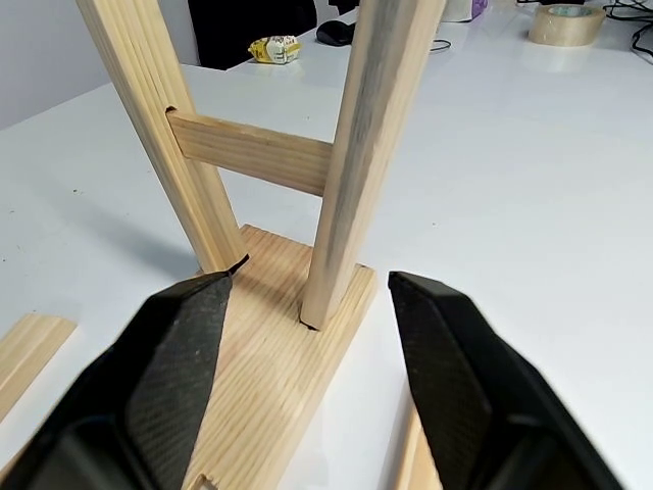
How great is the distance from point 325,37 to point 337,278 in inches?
28.62

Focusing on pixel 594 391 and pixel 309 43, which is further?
pixel 309 43

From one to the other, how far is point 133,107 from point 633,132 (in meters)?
0.500

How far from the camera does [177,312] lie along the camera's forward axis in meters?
0.072

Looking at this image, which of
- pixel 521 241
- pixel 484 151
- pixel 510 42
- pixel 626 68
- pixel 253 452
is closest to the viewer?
pixel 253 452

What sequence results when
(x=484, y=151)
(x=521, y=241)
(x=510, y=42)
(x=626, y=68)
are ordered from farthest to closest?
(x=510, y=42) → (x=626, y=68) → (x=484, y=151) → (x=521, y=241)

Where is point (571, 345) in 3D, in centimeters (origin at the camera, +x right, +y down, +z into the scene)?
(16.7, 5.4, 20.3)

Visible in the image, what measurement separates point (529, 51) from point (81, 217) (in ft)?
2.428

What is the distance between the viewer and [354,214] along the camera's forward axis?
5.58 inches

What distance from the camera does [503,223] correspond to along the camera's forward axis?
0.923ft

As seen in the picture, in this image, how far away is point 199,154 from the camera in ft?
0.620

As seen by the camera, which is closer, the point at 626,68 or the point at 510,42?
the point at 626,68

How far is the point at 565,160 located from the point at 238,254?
35.3cm

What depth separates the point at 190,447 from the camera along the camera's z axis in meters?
0.075

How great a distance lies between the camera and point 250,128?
6.45 inches

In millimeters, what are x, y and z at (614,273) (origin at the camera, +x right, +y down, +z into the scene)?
(226, 8, 235)

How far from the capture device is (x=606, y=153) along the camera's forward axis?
32.9cm

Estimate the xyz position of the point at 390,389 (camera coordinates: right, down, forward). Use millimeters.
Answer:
(46, 81, 199)

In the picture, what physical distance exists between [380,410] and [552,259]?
186 millimetres

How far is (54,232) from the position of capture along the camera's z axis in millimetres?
349

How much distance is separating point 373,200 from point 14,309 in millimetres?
337

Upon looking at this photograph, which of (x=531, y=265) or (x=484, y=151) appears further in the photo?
(x=484, y=151)

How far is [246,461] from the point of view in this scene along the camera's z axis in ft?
0.538
